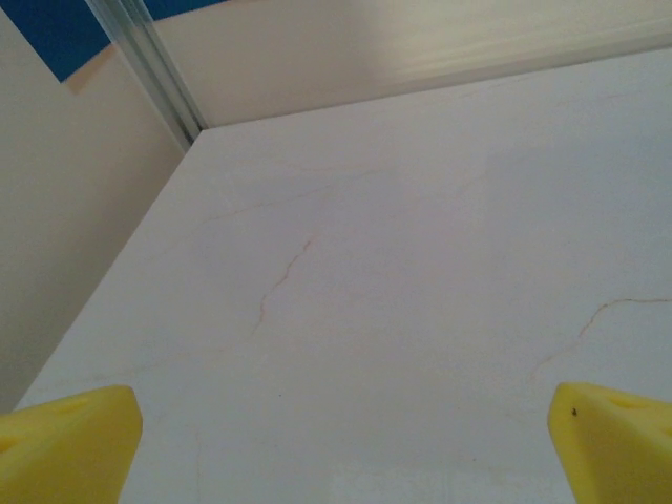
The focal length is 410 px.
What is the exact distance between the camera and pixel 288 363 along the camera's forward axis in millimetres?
274

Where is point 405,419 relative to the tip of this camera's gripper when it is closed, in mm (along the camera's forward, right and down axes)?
(135, 37, 58)

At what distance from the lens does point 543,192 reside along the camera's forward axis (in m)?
0.311

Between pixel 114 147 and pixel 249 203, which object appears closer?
pixel 249 203

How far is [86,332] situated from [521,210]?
0.366 meters

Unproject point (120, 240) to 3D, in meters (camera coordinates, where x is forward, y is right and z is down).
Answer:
(0.466, -0.246, -0.012)

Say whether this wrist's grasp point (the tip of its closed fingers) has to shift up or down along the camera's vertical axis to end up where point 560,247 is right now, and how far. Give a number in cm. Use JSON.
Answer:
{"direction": "up", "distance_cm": 3.8}

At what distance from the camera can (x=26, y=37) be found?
1.256 ft

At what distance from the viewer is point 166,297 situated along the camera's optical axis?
13.79 inches

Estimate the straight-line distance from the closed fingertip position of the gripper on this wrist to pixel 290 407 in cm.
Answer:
17.2

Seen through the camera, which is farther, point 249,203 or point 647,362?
point 249,203

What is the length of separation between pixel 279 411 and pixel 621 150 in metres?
0.317

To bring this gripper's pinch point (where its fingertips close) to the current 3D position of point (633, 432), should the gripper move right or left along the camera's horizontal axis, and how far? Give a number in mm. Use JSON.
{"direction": "right", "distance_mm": 48}

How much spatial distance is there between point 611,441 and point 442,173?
1.003 feet

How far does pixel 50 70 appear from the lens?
0.402 m

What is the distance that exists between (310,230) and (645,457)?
0.998ft

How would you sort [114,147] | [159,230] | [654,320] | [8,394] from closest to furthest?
[654,320], [8,394], [159,230], [114,147]

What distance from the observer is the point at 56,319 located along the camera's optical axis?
38.4 cm

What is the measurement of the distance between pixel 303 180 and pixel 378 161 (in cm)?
7.5

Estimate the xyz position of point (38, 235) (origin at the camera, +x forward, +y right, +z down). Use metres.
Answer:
(0.379, -0.277, -0.015)

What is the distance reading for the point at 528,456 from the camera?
0.654 feet

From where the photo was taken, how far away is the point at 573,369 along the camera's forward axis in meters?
0.221

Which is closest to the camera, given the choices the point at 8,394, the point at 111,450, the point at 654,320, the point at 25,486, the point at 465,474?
the point at 25,486

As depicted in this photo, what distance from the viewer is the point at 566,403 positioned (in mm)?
87

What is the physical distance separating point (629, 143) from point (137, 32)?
52.1 cm

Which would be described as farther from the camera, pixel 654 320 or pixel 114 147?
pixel 114 147

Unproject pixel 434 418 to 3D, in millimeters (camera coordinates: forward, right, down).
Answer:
(224, 53, 91)
